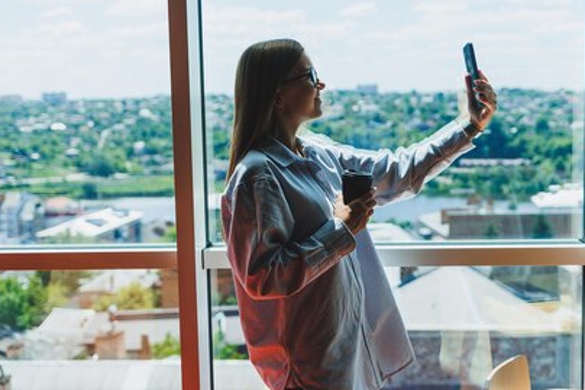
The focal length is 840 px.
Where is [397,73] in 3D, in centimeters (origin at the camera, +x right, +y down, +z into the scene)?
(32, -37, 252)

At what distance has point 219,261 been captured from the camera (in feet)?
8.31

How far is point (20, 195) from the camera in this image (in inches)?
106

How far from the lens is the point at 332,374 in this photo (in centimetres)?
197

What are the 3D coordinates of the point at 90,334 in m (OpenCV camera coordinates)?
(-0.64, 0.44, 2.68)

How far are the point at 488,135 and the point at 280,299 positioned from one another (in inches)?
35.8

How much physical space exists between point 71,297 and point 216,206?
0.53 m

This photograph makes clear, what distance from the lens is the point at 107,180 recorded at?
2.65 metres

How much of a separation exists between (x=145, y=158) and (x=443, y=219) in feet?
3.07

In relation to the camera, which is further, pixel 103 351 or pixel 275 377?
pixel 103 351

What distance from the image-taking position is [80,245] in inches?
104

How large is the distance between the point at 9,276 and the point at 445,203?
137 cm

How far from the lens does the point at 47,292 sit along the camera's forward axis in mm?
2657

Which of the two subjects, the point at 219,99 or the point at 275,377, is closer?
the point at 275,377

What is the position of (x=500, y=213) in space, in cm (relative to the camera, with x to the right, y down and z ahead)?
(63, 6, 253)

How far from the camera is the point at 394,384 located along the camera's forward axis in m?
2.57

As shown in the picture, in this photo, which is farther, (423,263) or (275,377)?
(423,263)

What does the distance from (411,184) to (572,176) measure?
56 cm

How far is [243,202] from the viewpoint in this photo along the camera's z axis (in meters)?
1.88

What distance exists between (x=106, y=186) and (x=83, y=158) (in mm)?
111

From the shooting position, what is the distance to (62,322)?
2677 mm
